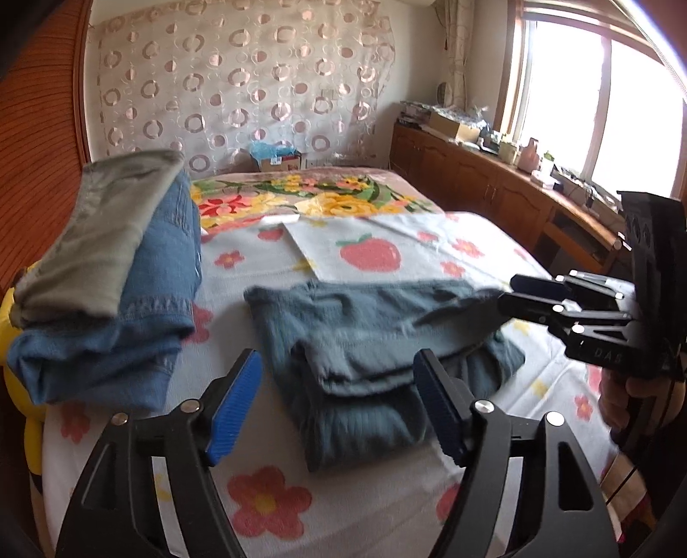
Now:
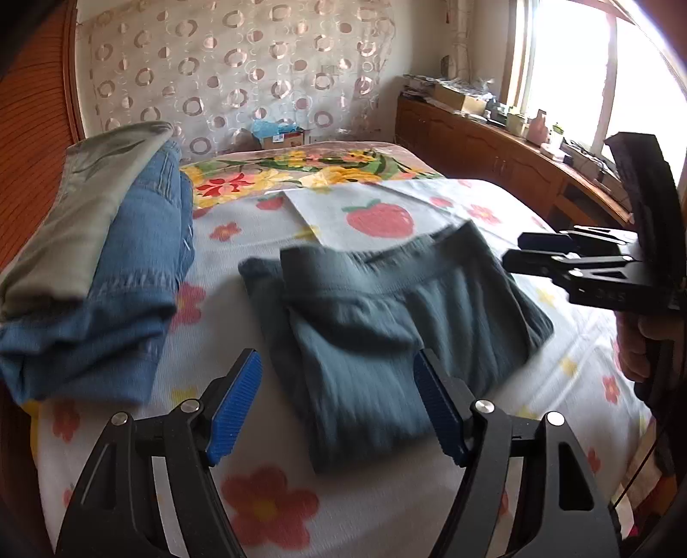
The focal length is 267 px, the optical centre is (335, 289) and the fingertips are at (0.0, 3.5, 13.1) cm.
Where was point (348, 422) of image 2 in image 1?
[341, 429]
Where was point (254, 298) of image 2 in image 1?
[258, 322]
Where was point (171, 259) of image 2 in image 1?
[189, 286]
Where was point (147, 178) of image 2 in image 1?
[165, 209]
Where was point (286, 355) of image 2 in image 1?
[287, 370]
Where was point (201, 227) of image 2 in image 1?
[206, 253]
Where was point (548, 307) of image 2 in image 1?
[521, 335]
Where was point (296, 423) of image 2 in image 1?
[293, 429]
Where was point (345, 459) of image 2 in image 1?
[336, 462]
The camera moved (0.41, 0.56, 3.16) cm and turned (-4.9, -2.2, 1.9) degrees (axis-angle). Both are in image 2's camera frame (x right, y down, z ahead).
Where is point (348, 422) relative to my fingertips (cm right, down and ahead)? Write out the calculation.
In image 1: (341, 429)
Lens distortion: too large to triangulate
Depth by eye ≈ 12.5 cm
Right of the camera ≈ 0.7 cm
Down from the camera ≈ 6.8 cm
From the fingertips = (right, down, depth) - fingertips = (0.7, 6.8, 12.5) - (0.0, 3.5, 13.1) = (0.7, 3.3, -0.6) cm
Between the fingers? no
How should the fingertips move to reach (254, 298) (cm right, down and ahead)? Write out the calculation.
In image 1: (258, 322)
Lens distortion: small
With the camera's turn undone = (258, 322) rotated by (4.9, 2.2, -1.9) degrees = (270, 301)
Disparity in x = 270 - 254 = 16 px
Pixels from centre = 270 - 335 = -65 px
Depth = (focal length × move right - pixels from centre × move ahead) / disparity = (267 × 0.41 - (-65) × 3.16) / 16 = (109.47 - (-205.4)) / 16 = 314.87 / 16 = 19.7 cm
Right of the camera ≈ -6.2 cm
Down from the camera ≈ 0.6 cm
From the fingertips = (right, down, depth) - fingertips = (-6.2, 0.6, 19.7) - (0.0, 3.5, 13.1) = (-6.2, -2.9, 6.6) cm
Between the fingers? no
